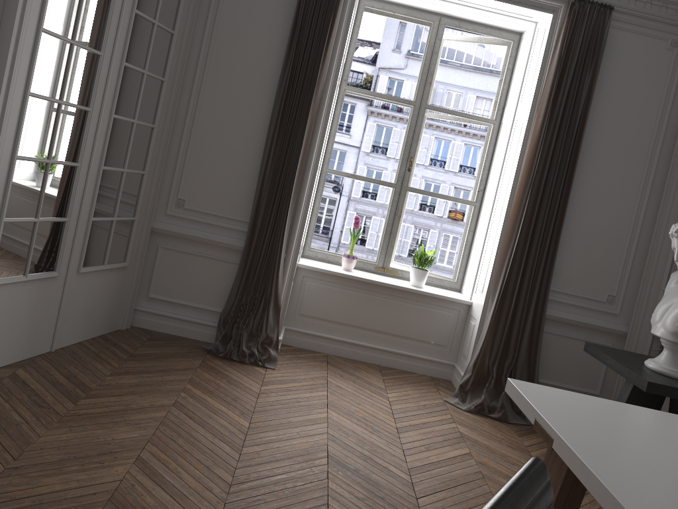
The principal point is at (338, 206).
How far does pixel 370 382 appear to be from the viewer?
4383mm

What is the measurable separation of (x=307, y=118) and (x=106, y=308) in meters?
1.96

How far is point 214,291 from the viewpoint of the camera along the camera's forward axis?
14.7 ft

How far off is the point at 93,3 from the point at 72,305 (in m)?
1.84

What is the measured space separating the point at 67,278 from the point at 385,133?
5.16 metres

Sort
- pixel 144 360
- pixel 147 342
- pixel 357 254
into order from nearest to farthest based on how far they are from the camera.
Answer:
pixel 144 360, pixel 147 342, pixel 357 254

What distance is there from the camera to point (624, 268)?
4538mm

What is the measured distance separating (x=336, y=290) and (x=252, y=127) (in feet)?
4.92

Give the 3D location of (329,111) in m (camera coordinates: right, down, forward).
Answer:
(-0.07, -0.72, 4.42)

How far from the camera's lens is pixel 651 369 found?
11.2ft

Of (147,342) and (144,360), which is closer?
(144,360)

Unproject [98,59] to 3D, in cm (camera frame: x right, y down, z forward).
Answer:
(-141, -87, 343)

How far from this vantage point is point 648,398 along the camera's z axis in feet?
11.3

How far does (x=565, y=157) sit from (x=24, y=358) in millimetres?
3852

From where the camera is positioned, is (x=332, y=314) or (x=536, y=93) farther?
(x=332, y=314)

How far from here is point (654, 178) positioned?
4507 millimetres

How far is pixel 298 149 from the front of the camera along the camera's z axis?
4.34m

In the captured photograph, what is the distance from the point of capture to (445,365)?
16.0 feet

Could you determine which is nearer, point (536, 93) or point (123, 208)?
point (123, 208)

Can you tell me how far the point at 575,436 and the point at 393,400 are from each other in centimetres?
223

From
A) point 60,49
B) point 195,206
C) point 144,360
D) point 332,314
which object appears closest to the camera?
point 60,49

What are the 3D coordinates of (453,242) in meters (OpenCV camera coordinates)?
(1.56, 0.49, 7.98)

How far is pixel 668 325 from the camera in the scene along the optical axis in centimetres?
335
